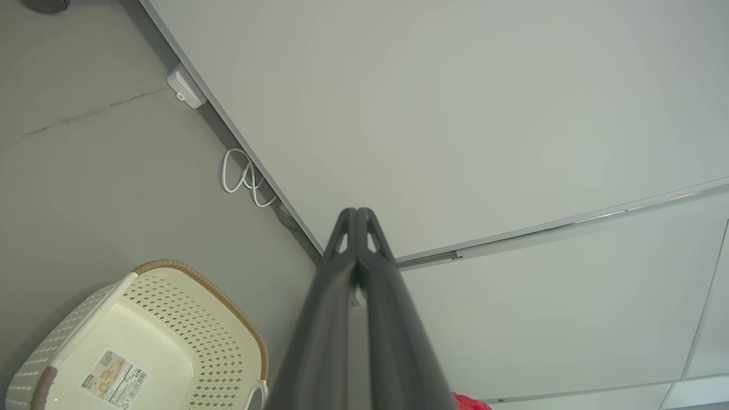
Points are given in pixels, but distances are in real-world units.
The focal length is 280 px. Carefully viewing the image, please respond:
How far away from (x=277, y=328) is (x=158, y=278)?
435mm

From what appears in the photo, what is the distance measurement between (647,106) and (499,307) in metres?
0.77

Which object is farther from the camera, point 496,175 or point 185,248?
point 496,175

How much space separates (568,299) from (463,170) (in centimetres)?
67.1

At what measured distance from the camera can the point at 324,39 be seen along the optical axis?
589mm

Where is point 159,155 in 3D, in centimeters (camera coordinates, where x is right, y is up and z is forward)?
(-44.0, 8.7, 58.6)

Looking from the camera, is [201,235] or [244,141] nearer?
[201,235]

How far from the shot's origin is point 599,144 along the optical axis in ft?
2.16

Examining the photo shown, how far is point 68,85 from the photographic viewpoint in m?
0.46

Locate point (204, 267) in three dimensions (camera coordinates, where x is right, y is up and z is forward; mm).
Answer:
(-354, -159, 609)

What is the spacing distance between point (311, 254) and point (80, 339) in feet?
2.56

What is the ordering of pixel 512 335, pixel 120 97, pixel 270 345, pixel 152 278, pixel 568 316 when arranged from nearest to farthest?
pixel 152 278
pixel 120 97
pixel 270 345
pixel 568 316
pixel 512 335

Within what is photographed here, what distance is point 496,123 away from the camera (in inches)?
25.91

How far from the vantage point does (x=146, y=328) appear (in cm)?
45.2

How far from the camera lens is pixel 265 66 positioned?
2.073ft

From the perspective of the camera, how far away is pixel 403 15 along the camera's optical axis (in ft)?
1.81

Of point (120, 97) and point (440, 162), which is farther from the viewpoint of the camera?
point (440, 162)

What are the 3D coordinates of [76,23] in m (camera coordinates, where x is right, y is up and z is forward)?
(-0.549, 0.330, 0.492)

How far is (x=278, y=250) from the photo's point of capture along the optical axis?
859mm

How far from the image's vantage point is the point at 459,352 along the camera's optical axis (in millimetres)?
1231

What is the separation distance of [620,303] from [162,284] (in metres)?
1.34

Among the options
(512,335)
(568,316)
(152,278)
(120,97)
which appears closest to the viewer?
(152,278)

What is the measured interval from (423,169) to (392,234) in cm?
24.1
